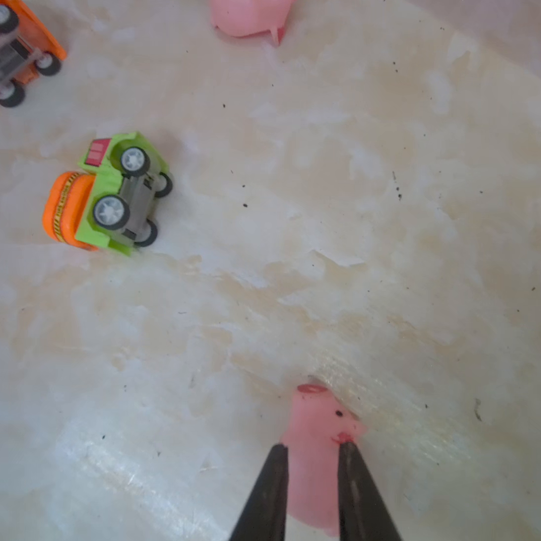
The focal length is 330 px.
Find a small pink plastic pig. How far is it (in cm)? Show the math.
Pixel: (243, 12)
Edges: (210, 18), (286, 18)
Span in the image = 286 - 210 = 76 px
Real span: about 3.9 cm
Depth = focal length * real span / span in the image = 330 * 3.9 / 76 = 16.9 cm
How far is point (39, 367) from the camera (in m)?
0.147
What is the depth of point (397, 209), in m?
0.168
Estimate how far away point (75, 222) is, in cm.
13.4
